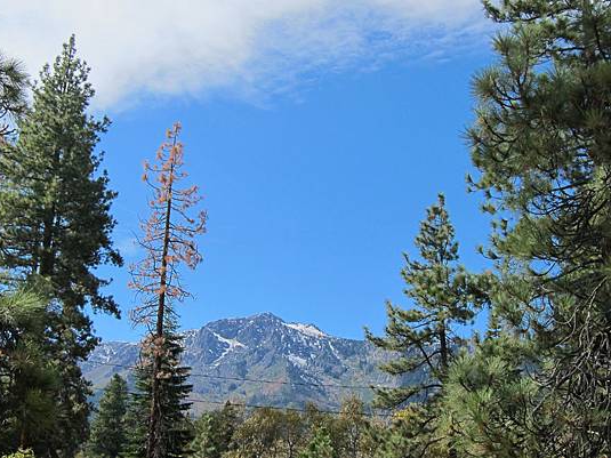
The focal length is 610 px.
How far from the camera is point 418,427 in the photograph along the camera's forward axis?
18494 millimetres

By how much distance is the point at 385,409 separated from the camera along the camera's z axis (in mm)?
19934

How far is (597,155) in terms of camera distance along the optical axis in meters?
5.30

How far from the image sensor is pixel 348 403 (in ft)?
212

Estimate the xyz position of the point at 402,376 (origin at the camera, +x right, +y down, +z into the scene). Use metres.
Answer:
(3.40, 5.16, 21.48)

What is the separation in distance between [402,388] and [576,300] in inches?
556

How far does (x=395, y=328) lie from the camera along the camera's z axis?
20.2m

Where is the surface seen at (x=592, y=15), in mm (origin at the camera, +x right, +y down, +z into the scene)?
(2755, -2053, 5928)

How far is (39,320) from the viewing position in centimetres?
354

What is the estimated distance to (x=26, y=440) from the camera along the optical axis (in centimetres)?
352

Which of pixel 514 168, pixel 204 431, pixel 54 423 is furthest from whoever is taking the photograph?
pixel 204 431

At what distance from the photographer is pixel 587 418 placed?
4.92 meters

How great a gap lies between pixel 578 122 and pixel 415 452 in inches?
615

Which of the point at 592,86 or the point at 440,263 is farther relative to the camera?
the point at 440,263

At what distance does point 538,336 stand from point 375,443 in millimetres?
14982

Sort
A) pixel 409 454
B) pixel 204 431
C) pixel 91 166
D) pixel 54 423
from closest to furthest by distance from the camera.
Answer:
1. pixel 54 423
2. pixel 409 454
3. pixel 91 166
4. pixel 204 431

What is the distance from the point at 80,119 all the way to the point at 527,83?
2000 centimetres

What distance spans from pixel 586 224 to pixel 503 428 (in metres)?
2.14

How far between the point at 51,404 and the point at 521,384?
12.6ft

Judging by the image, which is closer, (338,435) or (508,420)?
(508,420)

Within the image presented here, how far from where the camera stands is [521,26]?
224 inches

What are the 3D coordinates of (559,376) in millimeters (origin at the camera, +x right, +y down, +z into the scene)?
(2207, 1283, 5364)

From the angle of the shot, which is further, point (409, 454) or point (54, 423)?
point (409, 454)
